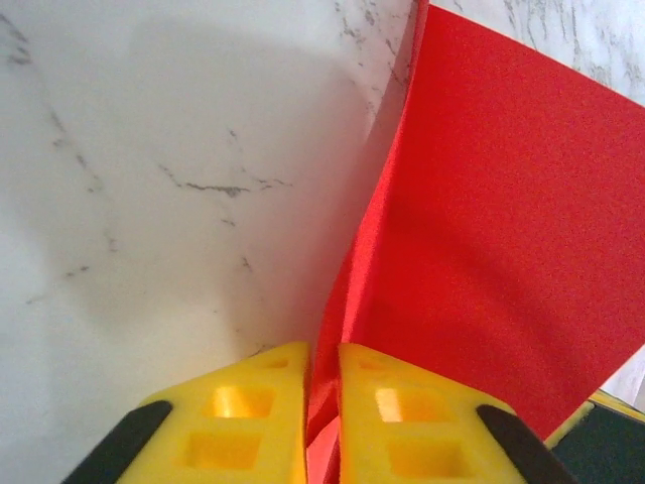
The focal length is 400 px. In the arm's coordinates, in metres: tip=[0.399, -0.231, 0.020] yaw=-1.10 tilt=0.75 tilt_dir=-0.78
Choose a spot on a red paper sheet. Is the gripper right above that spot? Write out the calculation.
Red paper sheet: pixel (494, 269)
Where the gripper would land: (304, 349)
Gap right in the picture: about 0.042 m
Gap up in the picture: about 0.019 m
Picture right, in the arm's axes = (cos(yaw), sin(yaw)) = (cos(-1.10), sin(-1.10)) = (0.454, -0.891)
Picture up, in the arm's axes = (-sin(yaw), cos(yaw)) = (0.891, 0.454)
Move = gap right * picture right + gap up * picture up = 0.042 * (0.454, -0.891) + 0.019 * (0.891, 0.454) = (0.036, -0.029) m
New position = tip + move = (0.399, -0.231) + (0.036, -0.029) = (0.435, -0.260) m
Distance to move = sqrt(0.036^2 + (-0.029)^2) = 0.046 m
Lined up (within 0.02 m)? 0.046 >= 0.02, so no
